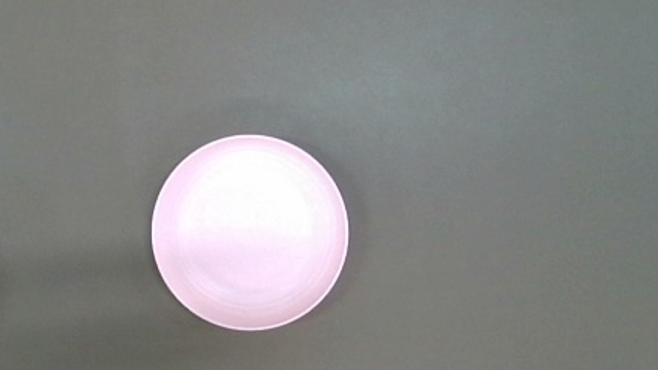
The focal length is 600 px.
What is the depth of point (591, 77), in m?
0.601
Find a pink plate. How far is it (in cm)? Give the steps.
Pixel: (250, 220)
Edges: (152, 232), (347, 232)
Size in pixels = 347 − 152 = 195 px
True size ≈ 19.6 cm
Distance from the camera = focal length × true size ÷ size in pixels = 600 × 19.6 ÷ 195 = 60.3 cm
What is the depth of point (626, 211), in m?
0.608
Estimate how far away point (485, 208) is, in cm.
61.2
